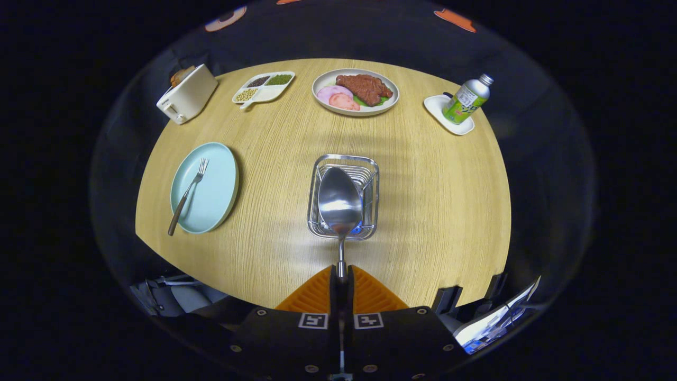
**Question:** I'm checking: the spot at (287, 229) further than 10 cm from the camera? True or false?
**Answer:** True.

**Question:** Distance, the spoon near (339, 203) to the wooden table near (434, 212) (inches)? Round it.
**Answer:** ~8 in.

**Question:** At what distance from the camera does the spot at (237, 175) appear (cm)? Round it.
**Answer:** ~27 cm.

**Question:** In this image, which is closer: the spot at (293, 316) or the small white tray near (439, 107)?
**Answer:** The spot at (293, 316).

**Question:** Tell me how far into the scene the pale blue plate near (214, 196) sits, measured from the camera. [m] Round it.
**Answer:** ~0.27 m.

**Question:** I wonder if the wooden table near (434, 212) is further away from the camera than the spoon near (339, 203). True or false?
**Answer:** True.

